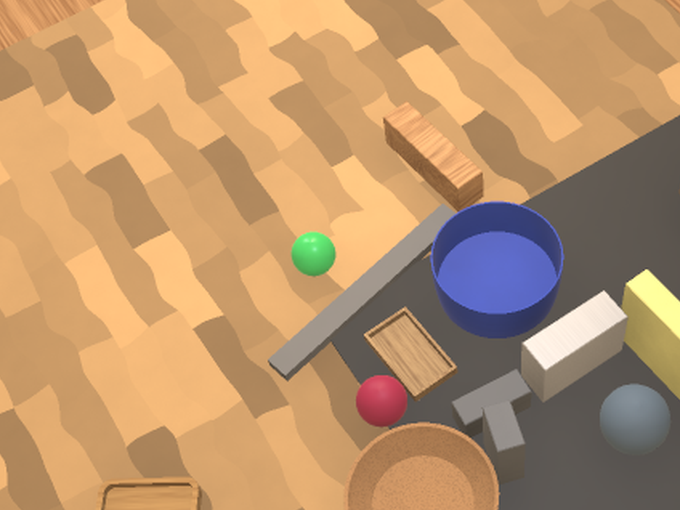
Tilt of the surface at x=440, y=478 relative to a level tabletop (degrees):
0
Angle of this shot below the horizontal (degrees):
57
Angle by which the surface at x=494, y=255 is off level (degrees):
0
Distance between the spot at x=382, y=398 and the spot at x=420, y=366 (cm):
7
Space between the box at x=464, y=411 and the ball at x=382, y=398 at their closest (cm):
4
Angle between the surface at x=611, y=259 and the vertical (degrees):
90
